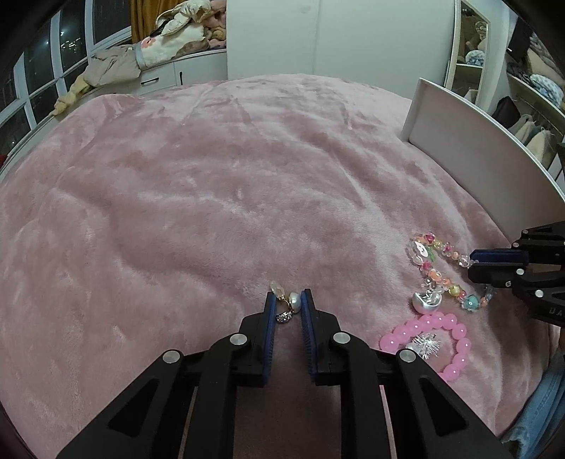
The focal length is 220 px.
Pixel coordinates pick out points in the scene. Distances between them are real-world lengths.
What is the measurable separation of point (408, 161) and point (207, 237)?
0.219 meters

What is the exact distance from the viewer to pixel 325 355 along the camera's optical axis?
73 millimetres

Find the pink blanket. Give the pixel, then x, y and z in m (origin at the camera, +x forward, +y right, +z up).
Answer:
(212, 198), at (0.156, -0.055, 0.035)

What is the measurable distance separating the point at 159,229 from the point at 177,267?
0.035 meters

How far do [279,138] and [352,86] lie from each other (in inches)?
11.94

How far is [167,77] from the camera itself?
34.02 inches

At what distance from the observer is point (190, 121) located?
227mm

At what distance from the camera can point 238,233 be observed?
0.141 metres

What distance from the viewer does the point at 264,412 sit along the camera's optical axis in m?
0.083

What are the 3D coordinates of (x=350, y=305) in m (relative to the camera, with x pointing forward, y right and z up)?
(0.122, 0.040, -0.037)

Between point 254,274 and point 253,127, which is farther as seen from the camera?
point 253,127

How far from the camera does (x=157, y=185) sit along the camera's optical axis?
0.521ft

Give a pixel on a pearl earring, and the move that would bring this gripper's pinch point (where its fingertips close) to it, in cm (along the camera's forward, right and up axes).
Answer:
(288, 304), offset (-1.1, 0.3, 0.1)

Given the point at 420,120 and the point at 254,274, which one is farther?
the point at 420,120

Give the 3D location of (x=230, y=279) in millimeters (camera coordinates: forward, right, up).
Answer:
(124, -32, -21)

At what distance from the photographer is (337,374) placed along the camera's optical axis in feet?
0.214

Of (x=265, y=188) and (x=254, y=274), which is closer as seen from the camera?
(x=254, y=274)

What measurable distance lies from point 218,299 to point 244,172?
4.31 inches

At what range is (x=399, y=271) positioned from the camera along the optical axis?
0.445 feet
